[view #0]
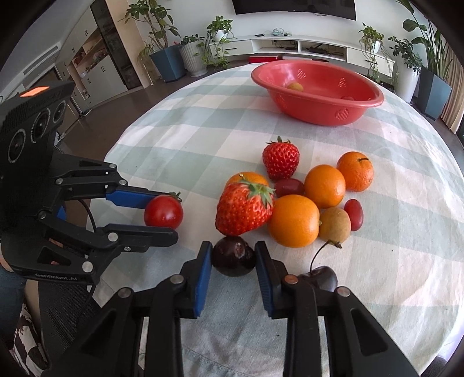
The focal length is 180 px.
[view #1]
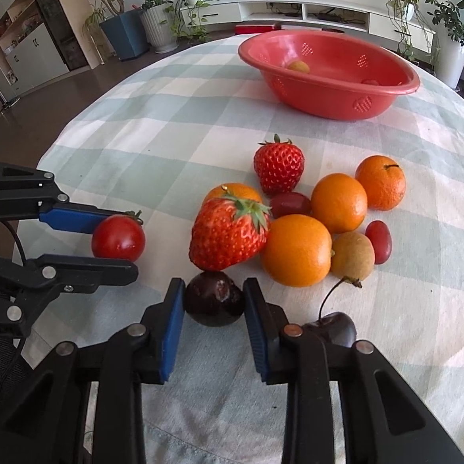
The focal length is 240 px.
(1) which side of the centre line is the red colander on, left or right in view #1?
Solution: right
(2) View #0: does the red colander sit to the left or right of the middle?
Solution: right
